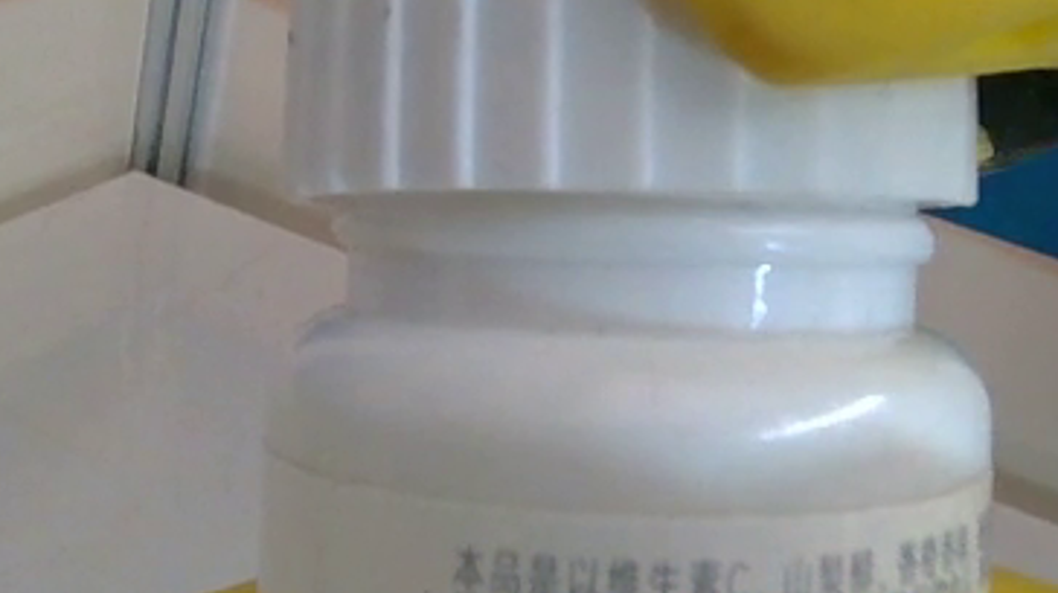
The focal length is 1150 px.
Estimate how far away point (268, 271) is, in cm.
65.4
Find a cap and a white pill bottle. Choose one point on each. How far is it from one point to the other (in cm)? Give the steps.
Cap: at (524, 50), depth ~ 5.4 cm
White pill bottle: at (626, 486), depth ~ 5.2 cm
Gap across the image ~ 2.0 cm
Depth gap = 5.4 - 5.2 = 0.2 cm
Straight-line distance = sqrt(gap across the image**2 + depth gap**2) = sqrt(2.0**2 + 0.2**2) = 2.0 cm
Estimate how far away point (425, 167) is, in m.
0.056
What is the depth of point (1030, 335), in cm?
65.3
